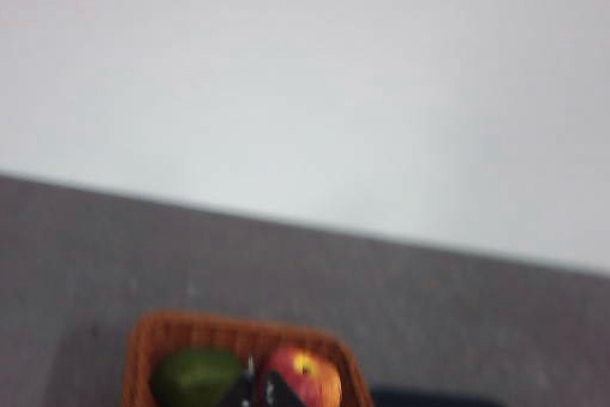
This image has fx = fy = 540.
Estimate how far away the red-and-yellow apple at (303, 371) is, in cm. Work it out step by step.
Physical size ~ 6.5 cm
Opposite edges: (279, 348), (339, 406)
Size in the image = sqrt((339 - 279)**2 + (406 - 348)**2) = 83 px
Distance = focal length * physical size / size in the image = 540 * 6.5 / 83 = 42.3 cm
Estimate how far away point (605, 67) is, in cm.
73.0
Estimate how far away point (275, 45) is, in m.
0.668
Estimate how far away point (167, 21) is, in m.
0.639
